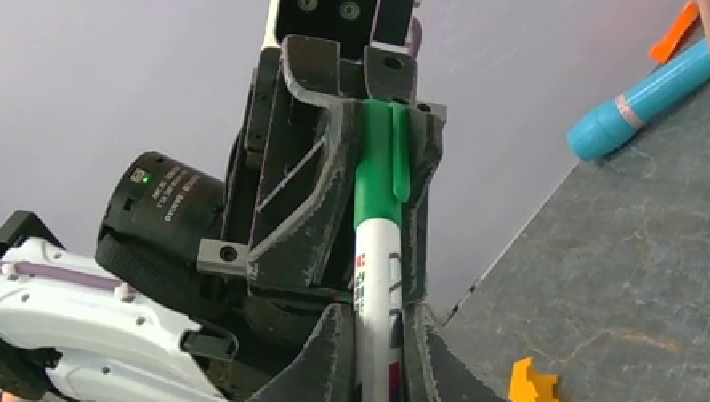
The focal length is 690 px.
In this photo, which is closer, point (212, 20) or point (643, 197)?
point (643, 197)

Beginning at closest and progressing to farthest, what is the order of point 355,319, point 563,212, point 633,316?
point 355,319, point 633,316, point 563,212

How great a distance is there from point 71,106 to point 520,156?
1.588ft

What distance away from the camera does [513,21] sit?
2.456 feet

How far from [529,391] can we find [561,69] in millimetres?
401

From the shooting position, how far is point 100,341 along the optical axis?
440 mm

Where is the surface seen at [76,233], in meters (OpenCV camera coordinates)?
(-0.298, 0.035, 0.757)

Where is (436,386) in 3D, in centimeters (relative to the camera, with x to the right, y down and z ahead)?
(1.2, 2.6, 9.5)

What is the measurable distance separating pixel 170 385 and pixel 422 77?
43.0cm

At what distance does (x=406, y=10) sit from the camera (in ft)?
1.023

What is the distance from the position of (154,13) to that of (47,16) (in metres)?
0.102

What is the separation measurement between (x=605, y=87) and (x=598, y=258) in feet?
0.878

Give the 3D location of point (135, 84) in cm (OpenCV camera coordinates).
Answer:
(-22.3, -11.9, 72.7)

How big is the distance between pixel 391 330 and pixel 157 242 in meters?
0.218

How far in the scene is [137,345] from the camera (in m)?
0.422

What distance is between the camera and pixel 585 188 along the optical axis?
67.8 cm

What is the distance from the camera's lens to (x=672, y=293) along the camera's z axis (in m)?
0.488

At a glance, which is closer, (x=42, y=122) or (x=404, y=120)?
(x=404, y=120)

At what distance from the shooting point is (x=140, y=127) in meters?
0.737

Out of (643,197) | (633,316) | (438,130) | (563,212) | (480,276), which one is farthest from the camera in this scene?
(480,276)

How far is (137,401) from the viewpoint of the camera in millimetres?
492

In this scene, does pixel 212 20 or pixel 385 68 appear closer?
pixel 385 68

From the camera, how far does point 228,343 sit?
36.8 cm
